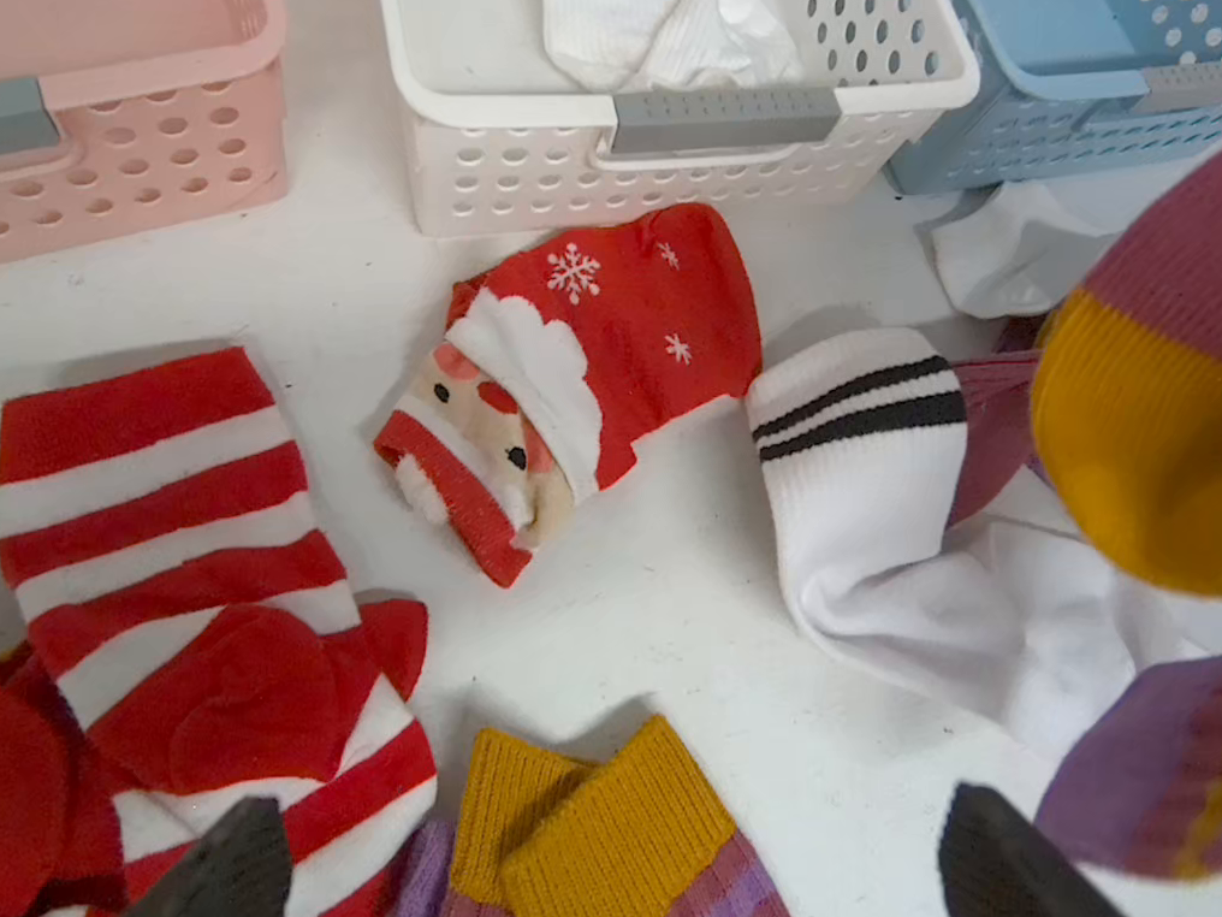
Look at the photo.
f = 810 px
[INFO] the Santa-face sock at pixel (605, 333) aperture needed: 7.6 cm
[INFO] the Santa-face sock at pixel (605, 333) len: 15.6 cm
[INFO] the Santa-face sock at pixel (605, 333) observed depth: 30.1 cm
